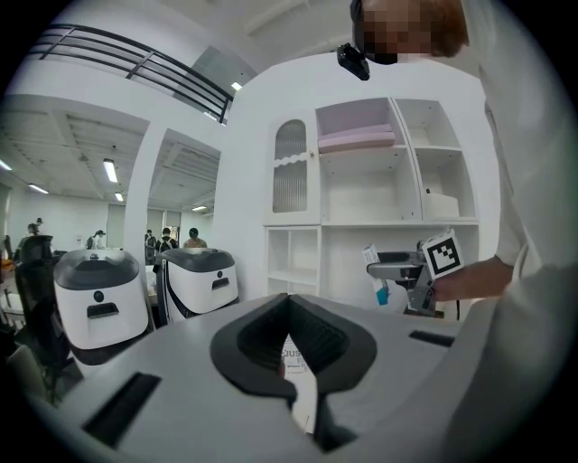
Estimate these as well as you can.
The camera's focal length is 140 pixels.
The depth of the package at (377, 285) is 25.7 cm.
The depth of point (297, 116) is 63.7 cm.
In this image, the depth of point (368, 124) is roughly 62.1 cm.
In terms of distance to the camera, between point (252, 257) and point (174, 215) the larger belongs to point (174, 215).
Point (251, 238) is at a depth of 118.4 cm.
Between point (266, 240) and point (197, 179), the one closer to the camera is point (266, 240).
A string stretched from the package at (377, 285) to point (297, 116) would measure 86.2 cm.
